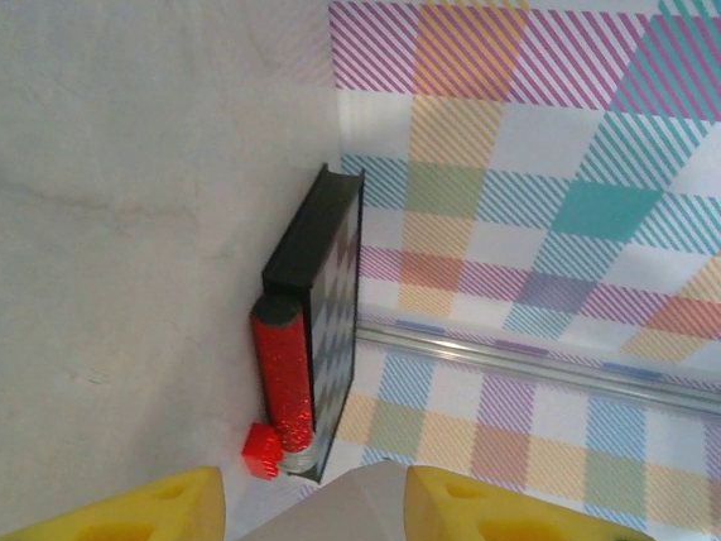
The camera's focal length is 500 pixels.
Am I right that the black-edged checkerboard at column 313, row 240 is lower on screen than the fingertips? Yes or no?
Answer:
No
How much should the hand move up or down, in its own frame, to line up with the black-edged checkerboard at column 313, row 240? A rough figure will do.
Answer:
7 cm down
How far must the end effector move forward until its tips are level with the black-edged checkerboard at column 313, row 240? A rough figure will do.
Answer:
34 cm
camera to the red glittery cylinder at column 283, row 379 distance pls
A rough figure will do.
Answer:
43 cm
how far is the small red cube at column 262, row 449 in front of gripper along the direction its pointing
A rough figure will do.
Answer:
27 cm
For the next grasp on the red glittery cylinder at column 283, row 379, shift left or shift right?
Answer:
Left
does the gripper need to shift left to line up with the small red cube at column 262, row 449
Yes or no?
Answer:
Yes
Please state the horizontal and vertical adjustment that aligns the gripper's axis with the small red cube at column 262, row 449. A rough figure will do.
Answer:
4 cm left and 24 cm down
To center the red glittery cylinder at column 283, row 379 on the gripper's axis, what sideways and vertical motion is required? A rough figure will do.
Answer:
2 cm left and 17 cm down
